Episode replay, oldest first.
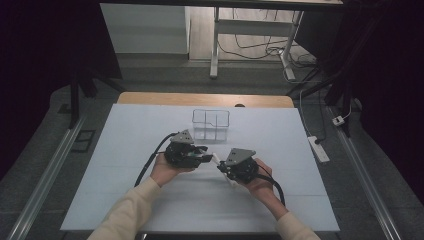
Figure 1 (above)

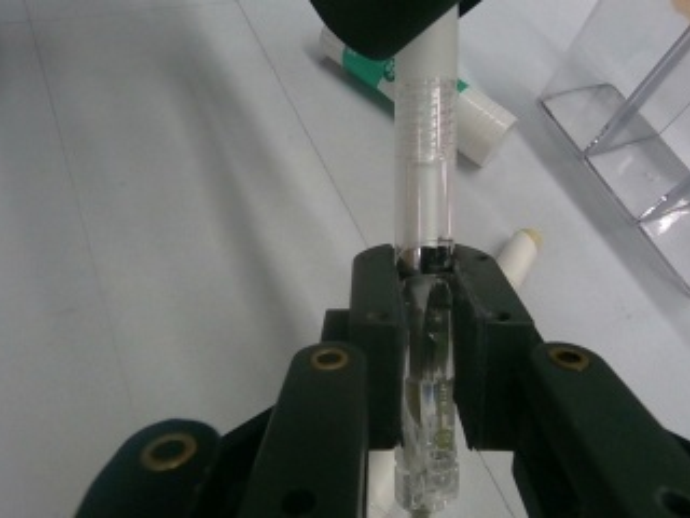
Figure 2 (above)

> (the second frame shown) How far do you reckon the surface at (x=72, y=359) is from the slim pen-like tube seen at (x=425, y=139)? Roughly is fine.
0.12 m.
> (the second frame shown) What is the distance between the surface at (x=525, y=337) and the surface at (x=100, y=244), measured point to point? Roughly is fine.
0.15 m.
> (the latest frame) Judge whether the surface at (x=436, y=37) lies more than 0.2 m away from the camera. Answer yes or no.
No.
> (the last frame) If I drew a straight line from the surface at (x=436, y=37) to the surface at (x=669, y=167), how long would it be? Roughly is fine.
0.15 m.
